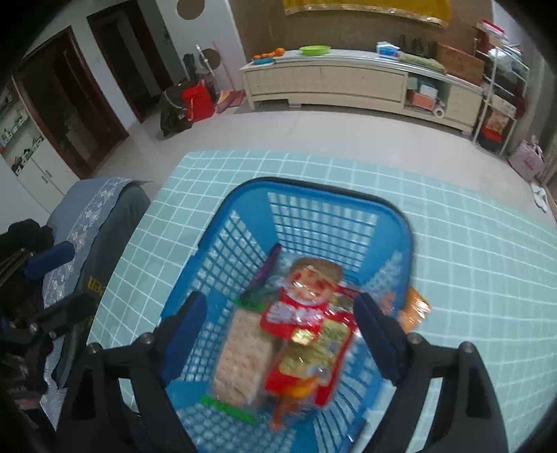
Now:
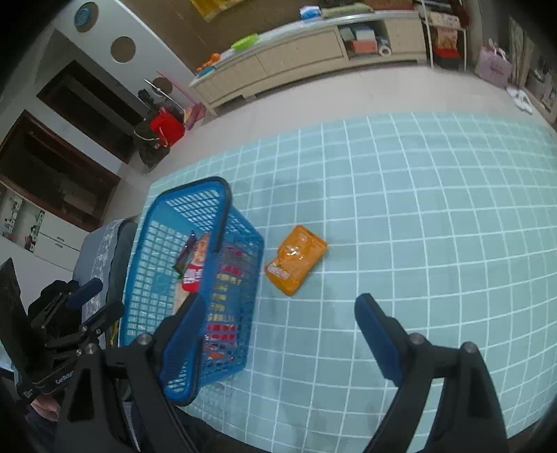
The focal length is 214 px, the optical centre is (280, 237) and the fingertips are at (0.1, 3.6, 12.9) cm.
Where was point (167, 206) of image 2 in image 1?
[265, 200]
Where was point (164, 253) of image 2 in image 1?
[230, 262]
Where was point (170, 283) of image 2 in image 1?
[224, 307]
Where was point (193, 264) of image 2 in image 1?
[291, 297]
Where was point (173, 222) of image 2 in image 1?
[258, 222]
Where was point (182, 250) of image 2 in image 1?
[252, 265]
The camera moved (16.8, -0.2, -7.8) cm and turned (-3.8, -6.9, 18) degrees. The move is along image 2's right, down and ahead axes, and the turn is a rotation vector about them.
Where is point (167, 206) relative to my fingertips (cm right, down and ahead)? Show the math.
Same point in image 1: (265, 200)
Lens distortion: too large to triangulate
Depth by eye ≈ 29.7 cm
Right of the camera ≈ -17.5 cm
Down from the camera ≈ -4.7 cm
Offset = (right, down, depth) − fingertips = (-17.5, -4.7, 29.7) − (0.1, 3.6, 12.9) = (-17.6, -8.3, 16.8) cm
Would the fingertips close on that exact spot? no
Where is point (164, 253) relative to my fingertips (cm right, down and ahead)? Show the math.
Same point in image 1: (230, 262)
Lens distortion: too large to triangulate
Depth by eye ≈ 30.6 cm
Right of the camera ≈ -18.5 cm
Down from the camera ≈ 2.6 cm
Offset = (right, down, depth) − fingertips = (-18.5, 2.6, 30.6) − (0.1, 3.6, 12.9) = (-18.6, -1.0, 17.7) cm
Would the fingertips close on that exact spot? no
